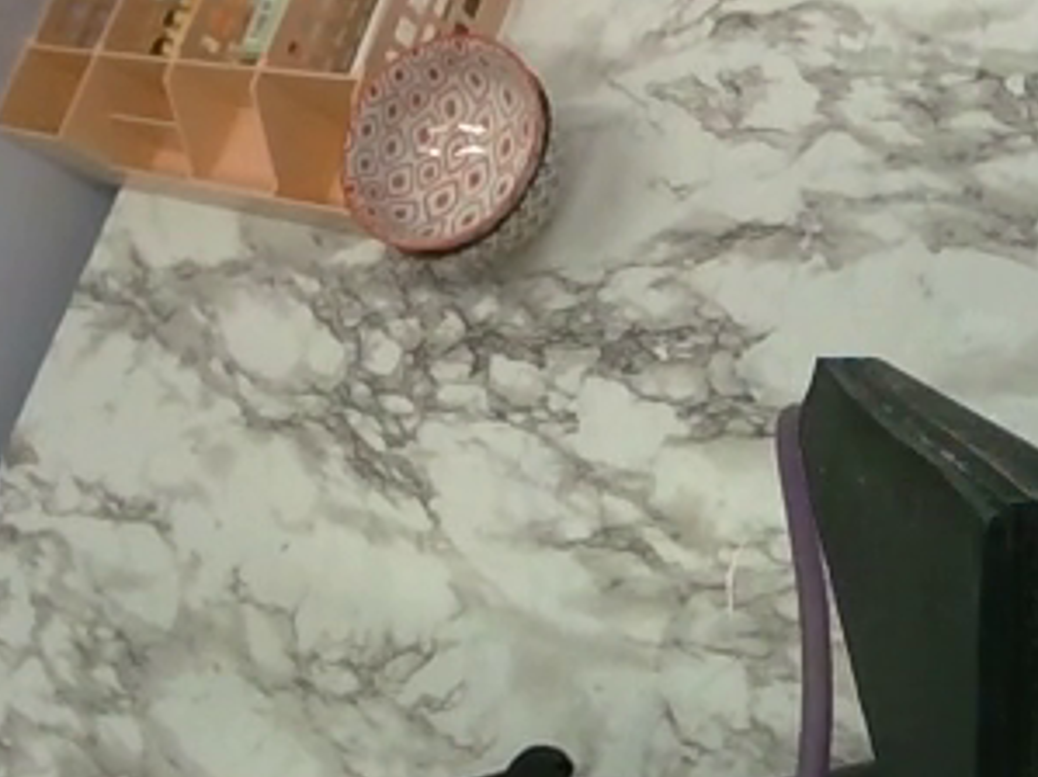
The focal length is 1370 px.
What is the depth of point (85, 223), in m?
1.000
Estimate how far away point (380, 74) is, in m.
0.740
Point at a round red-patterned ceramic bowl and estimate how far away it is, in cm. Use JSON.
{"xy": [449, 119], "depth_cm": 72.3}
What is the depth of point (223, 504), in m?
0.792
